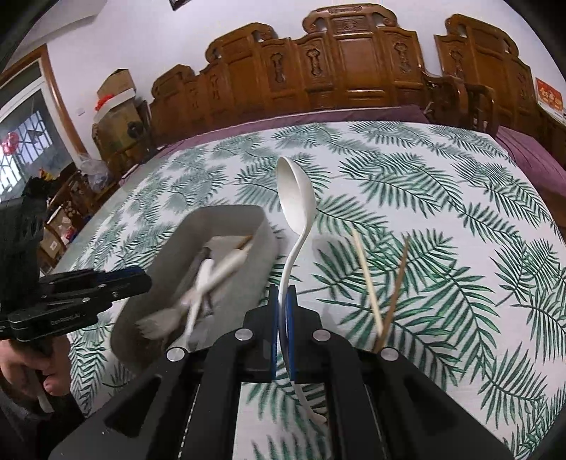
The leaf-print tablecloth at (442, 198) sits 9.4 inches from the camera.
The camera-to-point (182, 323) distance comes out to 8.4 inches.
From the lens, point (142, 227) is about 16.1 inches away.
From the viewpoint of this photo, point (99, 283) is 5.2 inches away.
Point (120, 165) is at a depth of 55.6 inches.
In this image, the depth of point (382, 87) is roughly 32.9 inches.
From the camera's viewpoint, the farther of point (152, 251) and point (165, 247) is point (152, 251).
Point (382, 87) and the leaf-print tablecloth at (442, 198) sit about 38.9 inches from each other.
